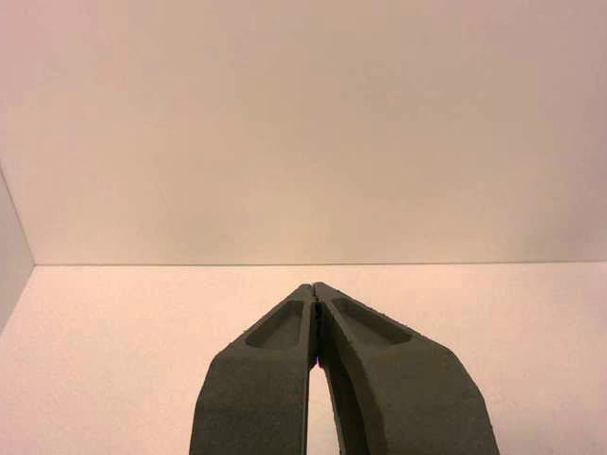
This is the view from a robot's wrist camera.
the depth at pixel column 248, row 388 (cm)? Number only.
7.3
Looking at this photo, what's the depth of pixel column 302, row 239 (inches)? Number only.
23.7
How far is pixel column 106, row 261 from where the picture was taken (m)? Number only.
0.593
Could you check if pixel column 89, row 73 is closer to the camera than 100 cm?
yep
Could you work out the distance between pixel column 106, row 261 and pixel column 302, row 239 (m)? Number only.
0.290
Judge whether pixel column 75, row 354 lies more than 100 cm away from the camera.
nope
